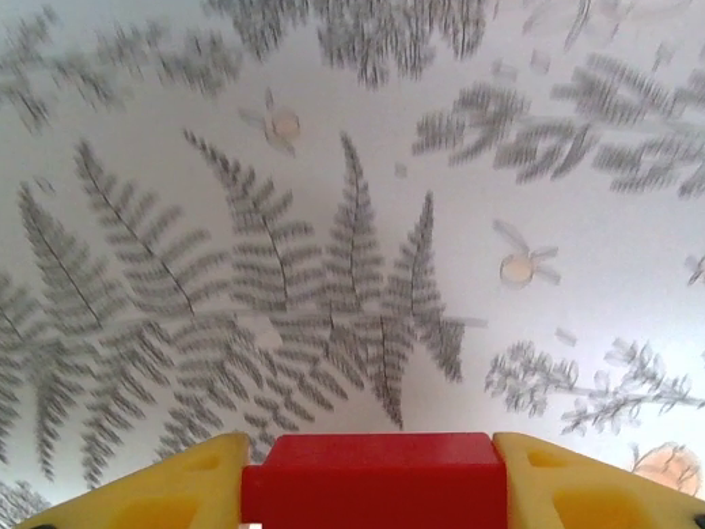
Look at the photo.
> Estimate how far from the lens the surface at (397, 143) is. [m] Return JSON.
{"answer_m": 0.144}
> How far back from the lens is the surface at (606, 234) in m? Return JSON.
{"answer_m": 0.140}
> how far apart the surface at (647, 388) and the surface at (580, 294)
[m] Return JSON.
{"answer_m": 0.030}
